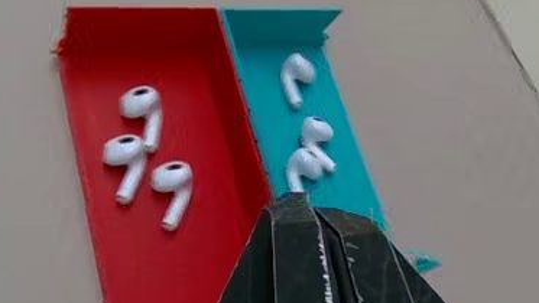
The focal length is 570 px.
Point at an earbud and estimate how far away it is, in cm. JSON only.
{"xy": [172, 176], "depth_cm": 25.4}
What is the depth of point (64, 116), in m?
0.263
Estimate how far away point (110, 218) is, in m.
0.248
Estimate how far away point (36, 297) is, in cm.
22.8
